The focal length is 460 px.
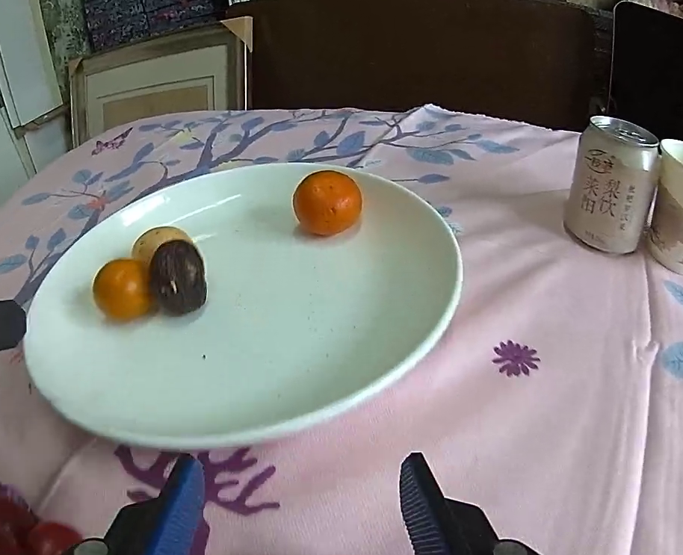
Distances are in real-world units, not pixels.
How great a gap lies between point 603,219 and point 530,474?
0.20 meters

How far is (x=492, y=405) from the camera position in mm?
205

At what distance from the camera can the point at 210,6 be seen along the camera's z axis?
1123mm

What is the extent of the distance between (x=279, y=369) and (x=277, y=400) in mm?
21

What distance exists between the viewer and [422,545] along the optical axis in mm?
91

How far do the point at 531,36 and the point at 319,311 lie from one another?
3.085 feet

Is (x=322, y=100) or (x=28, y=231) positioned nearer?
(x=28, y=231)

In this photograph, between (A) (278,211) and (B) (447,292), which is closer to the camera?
(B) (447,292)

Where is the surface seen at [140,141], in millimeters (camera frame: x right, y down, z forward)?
(-255, -185, 542)

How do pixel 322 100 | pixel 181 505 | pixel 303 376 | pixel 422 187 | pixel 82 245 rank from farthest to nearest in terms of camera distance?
1. pixel 322 100
2. pixel 422 187
3. pixel 82 245
4. pixel 303 376
5. pixel 181 505

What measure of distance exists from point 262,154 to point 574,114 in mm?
809

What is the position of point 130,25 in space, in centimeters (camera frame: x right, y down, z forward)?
(-64.1, -84.1, 120.7)

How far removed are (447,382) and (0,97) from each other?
4.860 ft

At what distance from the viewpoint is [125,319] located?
0.26m

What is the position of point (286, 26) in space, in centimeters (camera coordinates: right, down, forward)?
(-12.3, -64.0, 103.5)

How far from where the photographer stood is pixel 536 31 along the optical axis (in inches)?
33.67

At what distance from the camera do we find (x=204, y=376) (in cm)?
22.0

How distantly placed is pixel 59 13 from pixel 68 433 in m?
1.56

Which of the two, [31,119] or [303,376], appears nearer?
[303,376]

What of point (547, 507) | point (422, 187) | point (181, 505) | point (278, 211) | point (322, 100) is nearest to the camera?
point (181, 505)

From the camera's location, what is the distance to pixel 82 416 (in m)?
0.17

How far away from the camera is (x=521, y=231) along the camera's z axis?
1.065ft

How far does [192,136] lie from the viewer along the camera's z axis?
51.8cm
